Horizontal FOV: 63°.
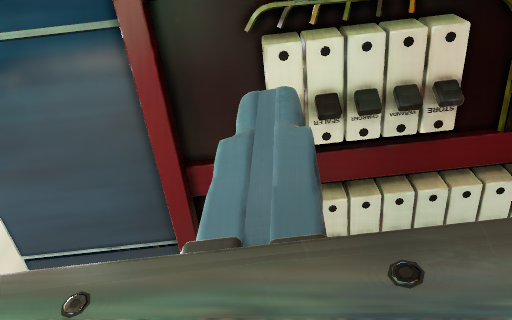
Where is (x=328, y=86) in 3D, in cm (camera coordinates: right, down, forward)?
(4.9, -5.0, 28.4)

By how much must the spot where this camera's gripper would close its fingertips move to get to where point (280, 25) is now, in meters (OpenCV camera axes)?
(0.010, -0.072, 0.125)

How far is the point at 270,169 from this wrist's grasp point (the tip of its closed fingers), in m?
0.049

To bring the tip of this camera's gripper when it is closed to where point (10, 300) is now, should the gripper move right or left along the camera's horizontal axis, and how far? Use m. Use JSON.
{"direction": "left", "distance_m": 0.047}

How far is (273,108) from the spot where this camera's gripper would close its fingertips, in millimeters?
18

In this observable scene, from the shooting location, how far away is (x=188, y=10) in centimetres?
27.8

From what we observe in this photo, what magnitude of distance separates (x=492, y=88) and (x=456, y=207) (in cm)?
9.8

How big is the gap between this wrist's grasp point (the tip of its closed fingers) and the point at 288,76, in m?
0.134

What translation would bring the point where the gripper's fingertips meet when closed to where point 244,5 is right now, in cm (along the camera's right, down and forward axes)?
(-1.4, -8.6, 12.6)

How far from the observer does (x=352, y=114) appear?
29.5 centimetres

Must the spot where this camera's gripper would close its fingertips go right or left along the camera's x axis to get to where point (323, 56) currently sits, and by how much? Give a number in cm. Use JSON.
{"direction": "right", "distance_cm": 3.8}

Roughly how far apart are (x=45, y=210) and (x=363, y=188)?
0.893 ft

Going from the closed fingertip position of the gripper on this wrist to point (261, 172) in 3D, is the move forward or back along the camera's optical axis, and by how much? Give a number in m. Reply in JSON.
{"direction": "back", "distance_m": 0.045}

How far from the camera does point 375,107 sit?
27.6 centimetres

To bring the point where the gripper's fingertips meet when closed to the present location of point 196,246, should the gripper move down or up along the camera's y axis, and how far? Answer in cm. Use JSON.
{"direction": "down", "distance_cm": 3.4}

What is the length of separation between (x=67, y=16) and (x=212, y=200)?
0.783ft

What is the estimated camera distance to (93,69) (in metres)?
0.299

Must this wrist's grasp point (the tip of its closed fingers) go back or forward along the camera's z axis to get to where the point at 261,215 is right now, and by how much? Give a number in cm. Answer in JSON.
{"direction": "back", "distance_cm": 5.8}

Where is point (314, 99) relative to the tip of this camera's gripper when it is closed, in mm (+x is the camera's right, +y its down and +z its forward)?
(34, -25, 137)

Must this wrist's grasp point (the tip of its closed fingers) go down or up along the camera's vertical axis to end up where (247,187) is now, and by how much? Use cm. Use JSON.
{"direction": "down", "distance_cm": 2.4}
